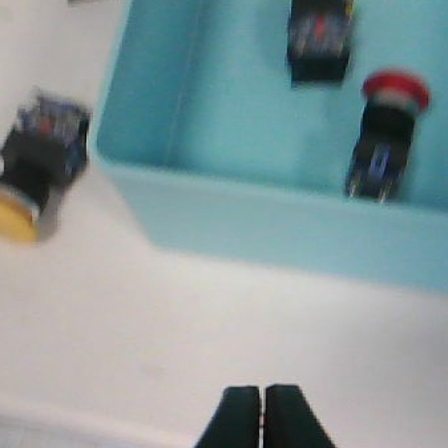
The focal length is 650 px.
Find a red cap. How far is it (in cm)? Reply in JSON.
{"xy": [400, 81], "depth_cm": 35.9}
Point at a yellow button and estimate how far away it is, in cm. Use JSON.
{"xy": [1, 214], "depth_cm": 34.8}
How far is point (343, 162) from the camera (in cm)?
39.0
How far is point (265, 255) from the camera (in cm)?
35.0
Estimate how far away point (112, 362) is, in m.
0.35
